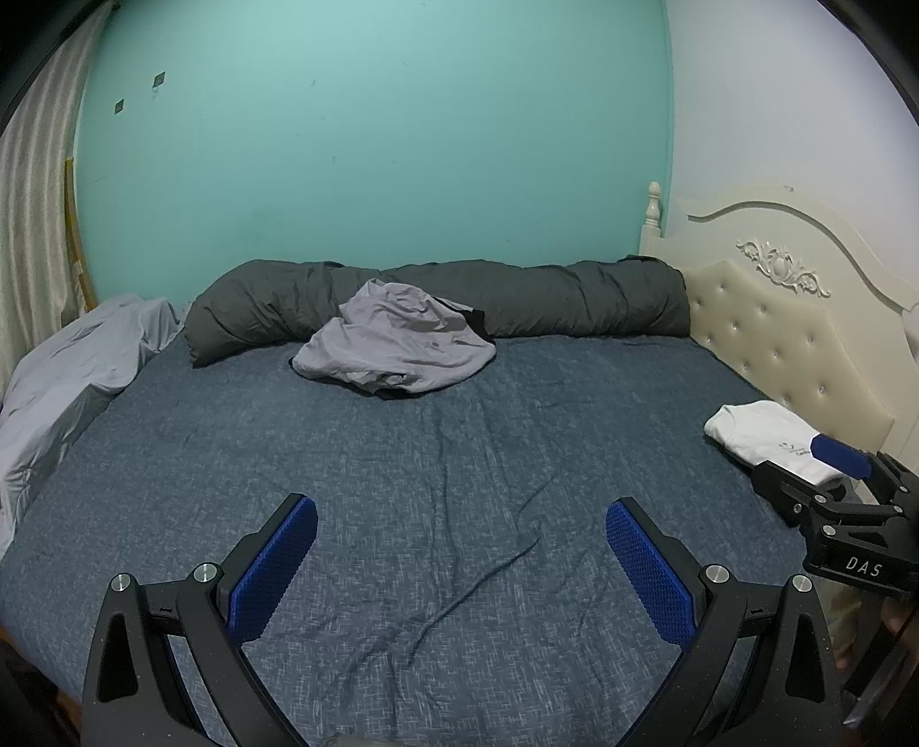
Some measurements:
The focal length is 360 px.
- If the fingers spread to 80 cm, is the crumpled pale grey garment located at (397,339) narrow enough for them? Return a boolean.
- True
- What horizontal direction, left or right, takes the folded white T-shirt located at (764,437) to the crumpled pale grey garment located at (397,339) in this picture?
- Left
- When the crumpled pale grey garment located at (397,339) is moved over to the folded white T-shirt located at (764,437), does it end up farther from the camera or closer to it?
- Closer
